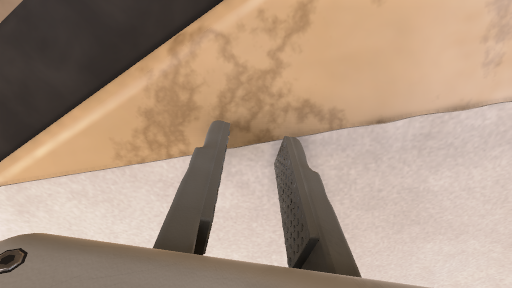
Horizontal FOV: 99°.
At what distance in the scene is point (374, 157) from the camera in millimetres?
157

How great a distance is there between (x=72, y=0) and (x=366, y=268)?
34.6 centimetres

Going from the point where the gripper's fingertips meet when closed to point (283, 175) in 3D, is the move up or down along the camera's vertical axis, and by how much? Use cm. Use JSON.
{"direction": "down", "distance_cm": 2.3}

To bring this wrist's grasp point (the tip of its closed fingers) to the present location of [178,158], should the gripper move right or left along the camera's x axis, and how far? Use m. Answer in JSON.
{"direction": "left", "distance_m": 0.053}

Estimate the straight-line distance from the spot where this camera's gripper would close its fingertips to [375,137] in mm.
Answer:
81

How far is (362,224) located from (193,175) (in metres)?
0.17

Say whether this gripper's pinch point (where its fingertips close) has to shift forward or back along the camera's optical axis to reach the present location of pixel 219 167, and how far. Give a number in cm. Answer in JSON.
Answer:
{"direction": "back", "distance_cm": 5.6}

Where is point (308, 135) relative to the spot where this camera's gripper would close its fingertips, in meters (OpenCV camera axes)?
(0.037, 0.001, 0.000)

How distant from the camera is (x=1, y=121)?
20.6 centimetres

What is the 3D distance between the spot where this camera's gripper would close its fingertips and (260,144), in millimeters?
9

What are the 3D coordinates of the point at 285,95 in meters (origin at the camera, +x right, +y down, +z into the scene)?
(0.018, -0.030, 0.134)

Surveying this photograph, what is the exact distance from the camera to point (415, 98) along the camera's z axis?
136mm

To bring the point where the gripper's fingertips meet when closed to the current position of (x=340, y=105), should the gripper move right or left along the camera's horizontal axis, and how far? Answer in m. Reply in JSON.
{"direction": "right", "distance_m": 0.055}

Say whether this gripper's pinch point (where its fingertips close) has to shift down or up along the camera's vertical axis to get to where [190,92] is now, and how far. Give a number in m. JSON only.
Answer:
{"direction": "up", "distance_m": 0.025}

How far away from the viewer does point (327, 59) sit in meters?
0.12

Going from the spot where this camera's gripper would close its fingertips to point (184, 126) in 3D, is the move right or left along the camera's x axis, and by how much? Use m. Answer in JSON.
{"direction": "left", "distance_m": 0.045}

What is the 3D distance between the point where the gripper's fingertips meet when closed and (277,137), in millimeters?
17

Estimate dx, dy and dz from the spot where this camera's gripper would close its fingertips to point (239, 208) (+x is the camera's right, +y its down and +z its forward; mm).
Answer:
(-12, 60, 36)

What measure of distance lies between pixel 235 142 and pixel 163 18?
109 mm

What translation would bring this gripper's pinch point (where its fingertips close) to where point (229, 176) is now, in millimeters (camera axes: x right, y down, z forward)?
(-18, 31, 18)
